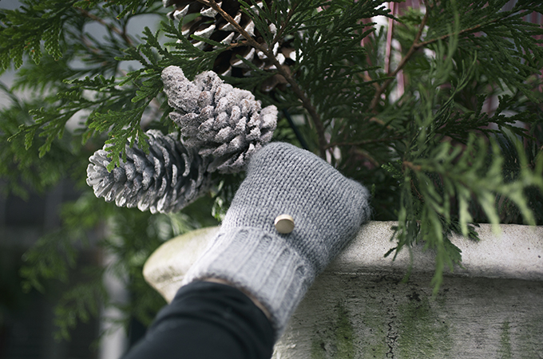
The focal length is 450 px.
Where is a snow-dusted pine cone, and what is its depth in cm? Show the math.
Position in the image: (151, 176)
Opposite edges: (87, 178), (207, 173)
Size in the image = sqrt((207 - 87)**2 + (178 - 173)**2) = 120 px
Real size ~ 13.1 cm
Depth = focal length * real size / size in the image = 450 * 13.1 / 120 = 49.1 cm
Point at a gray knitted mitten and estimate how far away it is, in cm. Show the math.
Position in the image: (278, 251)
Opposite edges: (239, 286), (330, 167)
Size in the image = sqrt((330 - 239)**2 + (286 - 167)**2) = 150 px
Real size ~ 15.2 cm
Depth = focal length * real size / size in the image = 450 * 15.2 / 150 = 45.6 cm
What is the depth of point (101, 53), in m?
0.689
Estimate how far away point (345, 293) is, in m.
0.479
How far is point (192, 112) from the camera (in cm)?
46.1
